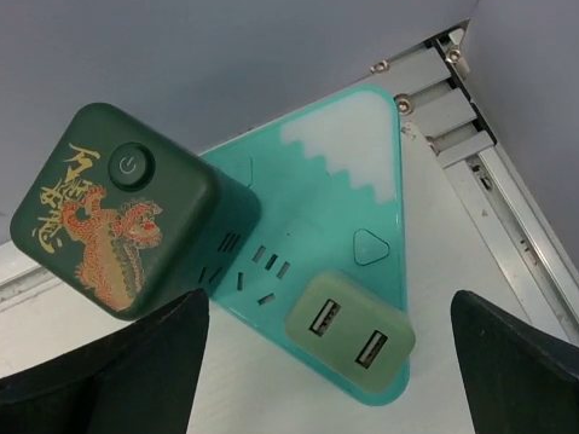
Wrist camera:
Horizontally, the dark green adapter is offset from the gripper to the left.
